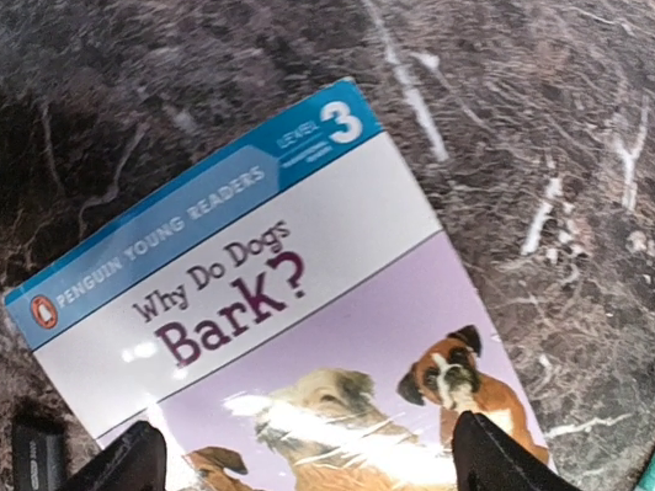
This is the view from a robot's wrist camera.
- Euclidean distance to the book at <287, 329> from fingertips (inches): 2.0
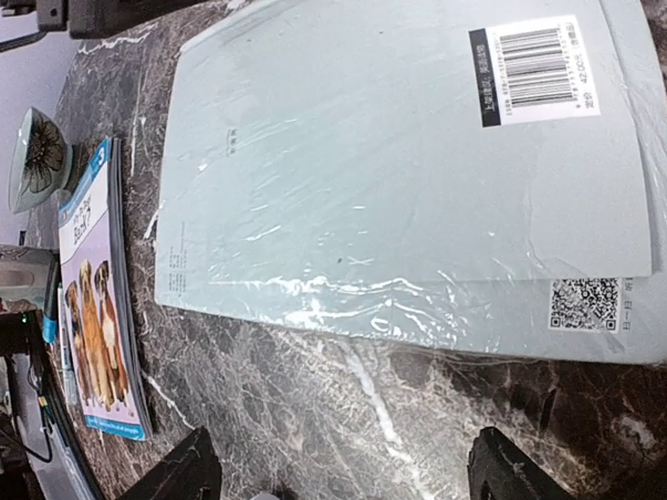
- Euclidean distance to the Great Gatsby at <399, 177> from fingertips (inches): 3.2
